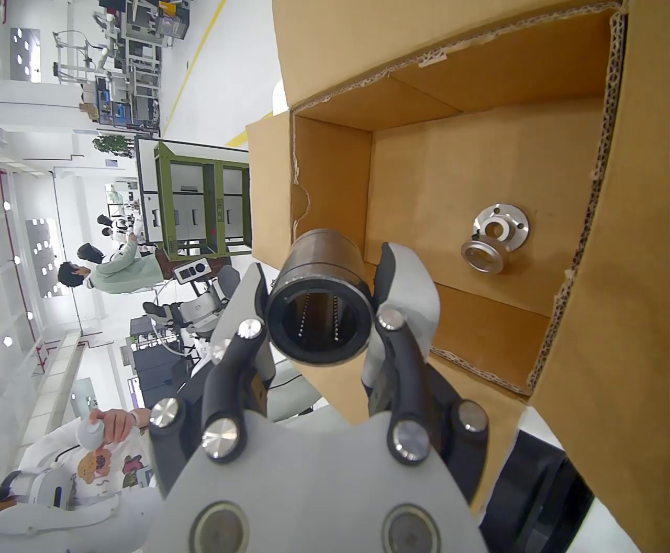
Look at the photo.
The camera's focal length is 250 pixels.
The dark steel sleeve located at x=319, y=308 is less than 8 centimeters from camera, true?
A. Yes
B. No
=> B
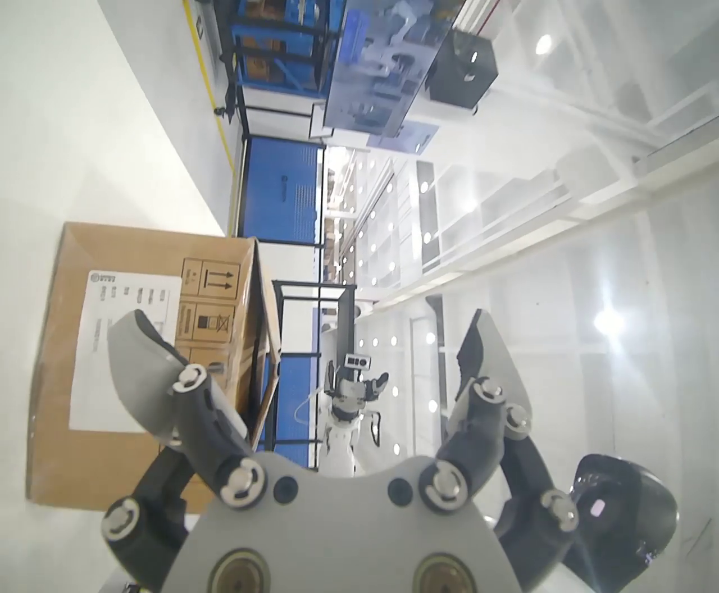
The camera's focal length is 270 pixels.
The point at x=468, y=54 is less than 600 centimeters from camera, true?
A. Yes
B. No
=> A
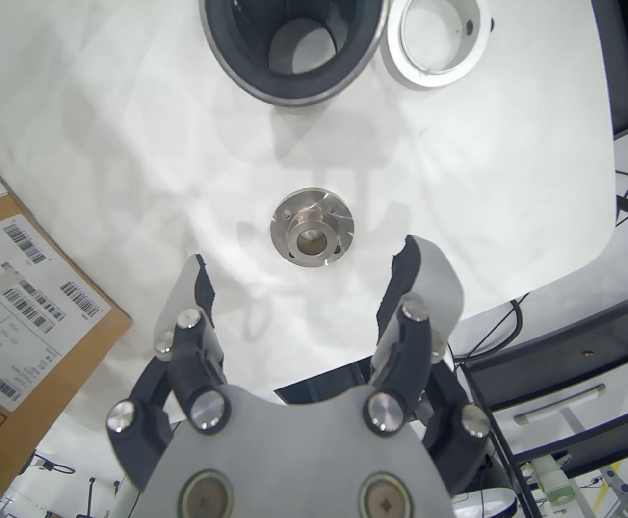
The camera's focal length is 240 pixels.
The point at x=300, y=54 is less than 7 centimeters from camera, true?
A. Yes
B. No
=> B
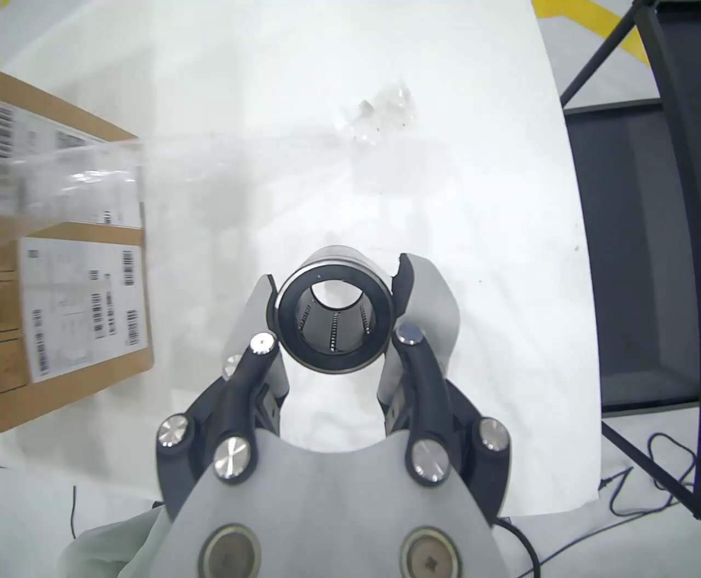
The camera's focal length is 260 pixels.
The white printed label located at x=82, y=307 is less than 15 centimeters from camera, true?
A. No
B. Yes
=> A
